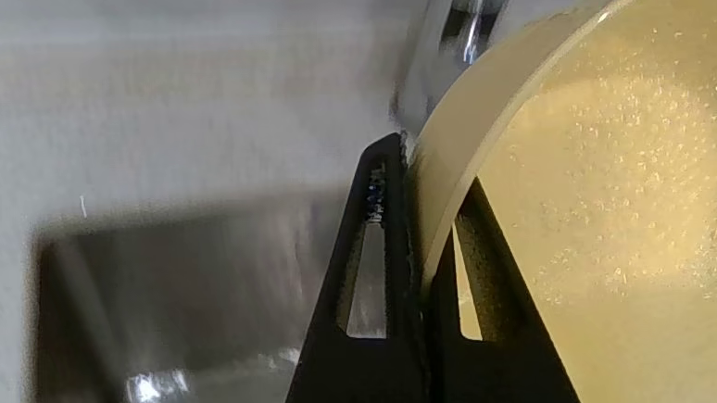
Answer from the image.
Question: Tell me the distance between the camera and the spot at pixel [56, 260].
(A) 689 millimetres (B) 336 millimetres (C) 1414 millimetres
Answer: B

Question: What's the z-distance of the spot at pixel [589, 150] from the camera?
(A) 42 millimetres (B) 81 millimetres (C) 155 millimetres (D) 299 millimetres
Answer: C

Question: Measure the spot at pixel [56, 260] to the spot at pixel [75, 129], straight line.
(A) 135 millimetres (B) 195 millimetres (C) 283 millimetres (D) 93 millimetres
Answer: D

